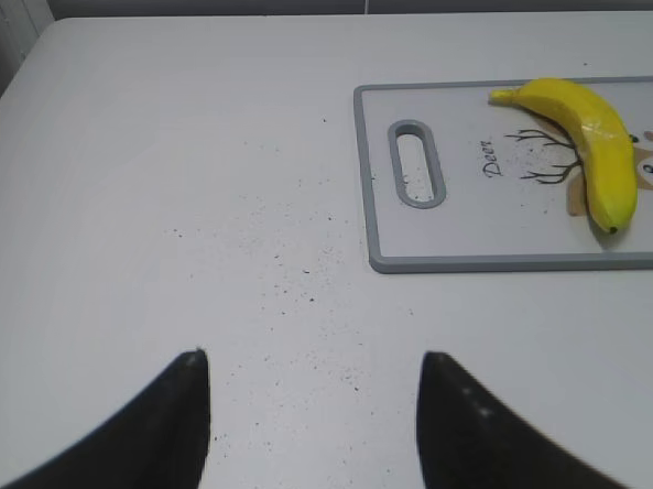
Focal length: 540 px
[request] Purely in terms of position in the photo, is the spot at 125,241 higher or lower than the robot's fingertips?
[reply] higher
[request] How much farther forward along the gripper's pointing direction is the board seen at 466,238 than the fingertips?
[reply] 29.2 centimeters
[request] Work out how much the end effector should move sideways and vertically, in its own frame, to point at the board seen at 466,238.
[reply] right 12.1 centimeters, down 6.7 centimeters
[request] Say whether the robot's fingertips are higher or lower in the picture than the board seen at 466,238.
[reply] lower
